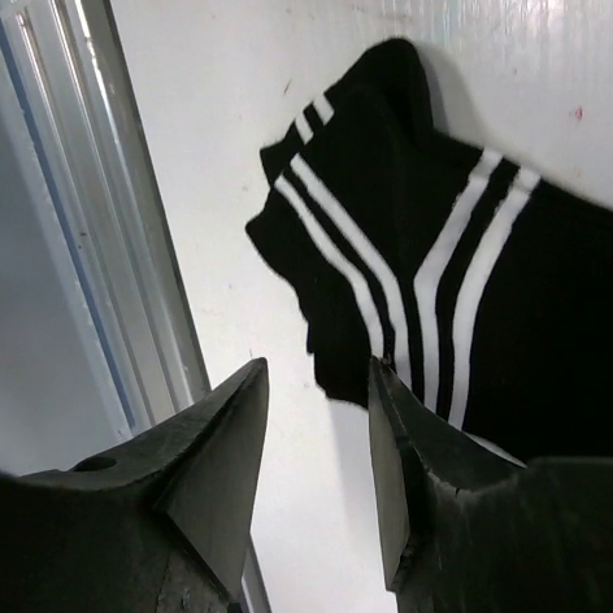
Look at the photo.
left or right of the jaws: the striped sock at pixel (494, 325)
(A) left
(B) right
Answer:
(B) right
